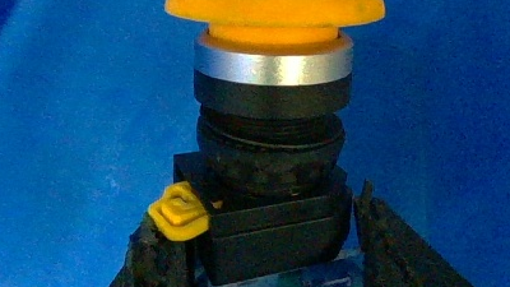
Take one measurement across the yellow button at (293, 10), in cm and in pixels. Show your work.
Actual size: about 3.7 cm
Endpoints: (167, 10), (384, 10)
Size in the image = 384 - 167 = 217 px
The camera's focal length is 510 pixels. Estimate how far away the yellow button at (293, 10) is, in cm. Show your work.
Distance = focal length * actual size / size in the image = 510 * 3.7 / 217 = 8.7 cm
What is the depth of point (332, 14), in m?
0.080
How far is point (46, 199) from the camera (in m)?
0.272
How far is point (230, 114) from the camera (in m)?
0.087
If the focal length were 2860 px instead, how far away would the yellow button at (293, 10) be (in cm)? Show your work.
Distance = focal length * actual size / size in the image = 2860 * 3.7 / 217 = 48.8 cm
